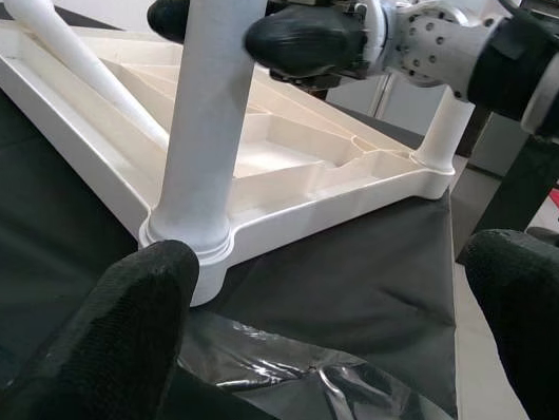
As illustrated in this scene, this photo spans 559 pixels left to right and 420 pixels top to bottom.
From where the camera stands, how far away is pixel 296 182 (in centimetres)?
36.3

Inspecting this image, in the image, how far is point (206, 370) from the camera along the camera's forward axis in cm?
21.8

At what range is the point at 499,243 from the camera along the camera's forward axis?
0.09 metres

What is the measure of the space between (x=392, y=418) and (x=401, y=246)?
18.8 cm

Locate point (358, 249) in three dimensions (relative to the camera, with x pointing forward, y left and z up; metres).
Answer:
(0.363, -0.067, -0.034)

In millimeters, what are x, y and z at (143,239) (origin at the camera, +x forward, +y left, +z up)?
(244, 75, -16)

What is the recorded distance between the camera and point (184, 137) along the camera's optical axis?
0.21 meters

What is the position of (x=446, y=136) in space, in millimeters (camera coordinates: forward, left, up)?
(458, -183, 80)

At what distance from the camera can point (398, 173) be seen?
478 mm

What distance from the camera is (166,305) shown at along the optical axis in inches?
3.26

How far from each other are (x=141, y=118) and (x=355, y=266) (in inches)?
9.04

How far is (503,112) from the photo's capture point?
277 mm

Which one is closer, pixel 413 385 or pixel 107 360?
pixel 107 360

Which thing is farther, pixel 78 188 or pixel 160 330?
pixel 78 188

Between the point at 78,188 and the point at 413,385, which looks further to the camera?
the point at 78,188

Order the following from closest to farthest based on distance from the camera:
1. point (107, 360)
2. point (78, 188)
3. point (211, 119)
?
point (107, 360) → point (211, 119) → point (78, 188)

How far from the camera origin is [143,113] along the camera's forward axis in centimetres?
39.7

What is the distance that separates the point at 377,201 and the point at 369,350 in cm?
19.2

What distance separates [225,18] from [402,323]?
224 millimetres

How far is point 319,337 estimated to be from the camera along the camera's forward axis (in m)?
0.26

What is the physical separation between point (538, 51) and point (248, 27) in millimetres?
179

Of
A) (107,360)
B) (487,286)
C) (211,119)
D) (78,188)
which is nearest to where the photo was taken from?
(107,360)
